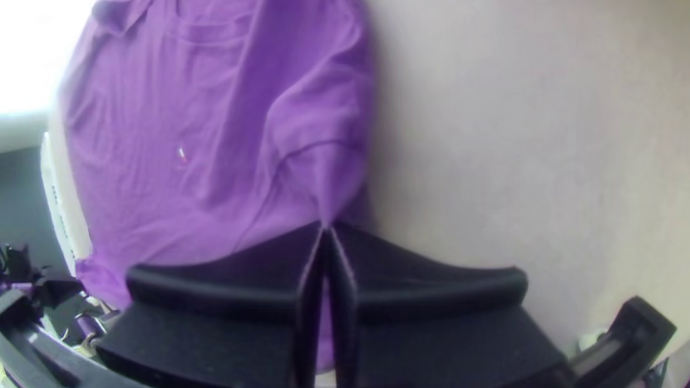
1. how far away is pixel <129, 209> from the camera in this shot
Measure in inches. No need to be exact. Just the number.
10
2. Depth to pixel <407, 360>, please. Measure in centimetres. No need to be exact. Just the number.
3
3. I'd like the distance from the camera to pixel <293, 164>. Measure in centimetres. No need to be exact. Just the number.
12
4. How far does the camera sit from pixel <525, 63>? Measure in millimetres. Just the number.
98
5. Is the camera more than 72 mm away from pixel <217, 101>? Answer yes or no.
yes
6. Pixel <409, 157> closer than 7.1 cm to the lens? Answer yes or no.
no
